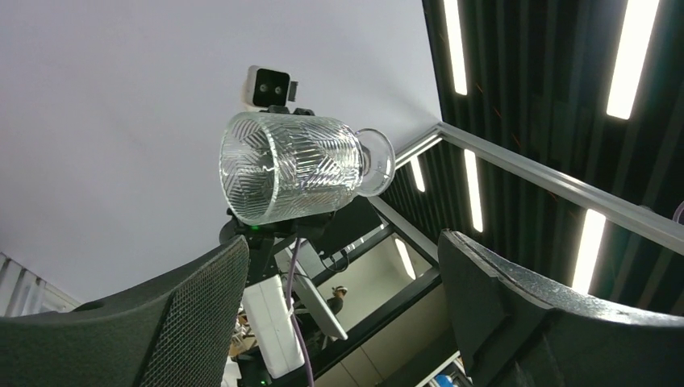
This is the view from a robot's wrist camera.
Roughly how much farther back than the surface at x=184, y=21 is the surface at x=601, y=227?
63.4 inches
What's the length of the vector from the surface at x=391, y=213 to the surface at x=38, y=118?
183.4 inches
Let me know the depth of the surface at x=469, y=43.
90.6 inches
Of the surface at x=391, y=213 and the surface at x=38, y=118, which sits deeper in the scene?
The surface at x=391, y=213
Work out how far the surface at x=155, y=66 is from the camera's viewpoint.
22.7 inches
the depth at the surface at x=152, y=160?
25.4 inches
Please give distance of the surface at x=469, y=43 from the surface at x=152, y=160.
88.0 inches
